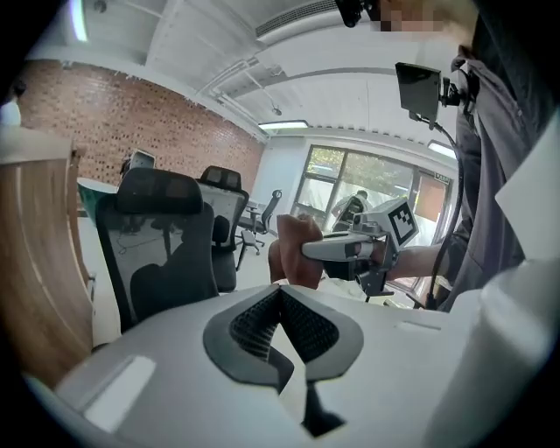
Say the depth of the spot at pixel [273, 198]. Give it in feet. Roughly is fine. Leave out the unit.

8

the camera and the spot at pixel [239, 213] less than 2.2 ft apart? Answer yes or no.

No.

Depth estimate for the spot at pixel [325, 107], please. Give it in feet. Roughly is fine. Leave out the unit.

7

How far away from the viewer does the spot at pixel [212, 155] sit in feet? Roughly is fine. Leave out the unit.

9

I'd like to know the distance between the spot at pixel [350, 168] and the spot at pixel [313, 115]. Give it in feet. Roughly is fine. Leave out the unit.

5

Where along the depth axis is the spot at pixel [313, 115], counting from the camera in feet? Roughly is fine. Leave out the unit.

8

From the viewpoint of this shot, is the spot at pixel [325, 155] under 7.2 ft away? Answer yes or no.

No.

I want to know how far the spot at pixel [350, 168] is from the camera. Give it in feet. Roughly is fine. Leave out the unit.

9

